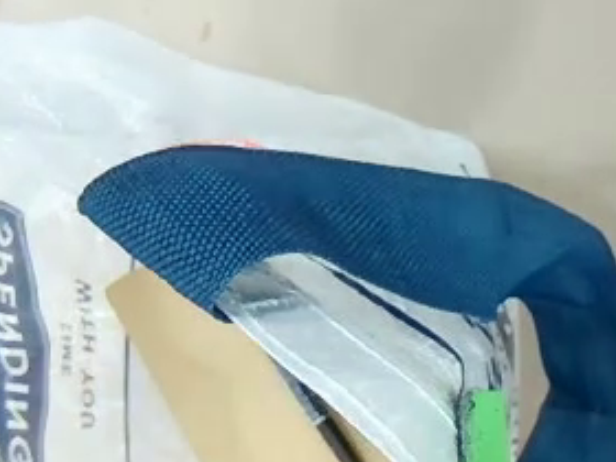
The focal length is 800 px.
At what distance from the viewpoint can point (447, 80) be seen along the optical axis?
38.8 centimetres

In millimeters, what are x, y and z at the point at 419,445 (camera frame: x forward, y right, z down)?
(122, 17, 34)

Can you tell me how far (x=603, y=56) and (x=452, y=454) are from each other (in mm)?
283

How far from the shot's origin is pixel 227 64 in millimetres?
461

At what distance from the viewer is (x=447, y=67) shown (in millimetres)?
389

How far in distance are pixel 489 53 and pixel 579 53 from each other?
0.149 ft

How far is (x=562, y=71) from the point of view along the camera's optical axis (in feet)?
1.182

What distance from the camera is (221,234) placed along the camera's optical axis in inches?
5.63

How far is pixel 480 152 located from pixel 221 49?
180 millimetres

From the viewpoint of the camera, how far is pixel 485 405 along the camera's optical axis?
12.8cm

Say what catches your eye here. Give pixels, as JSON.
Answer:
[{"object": "navy handle", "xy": [392, 236]}]

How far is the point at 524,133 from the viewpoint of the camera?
365mm

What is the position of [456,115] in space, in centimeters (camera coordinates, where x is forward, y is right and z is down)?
(38.3, 7.2, -5.7)

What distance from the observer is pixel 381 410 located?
0.420 ft
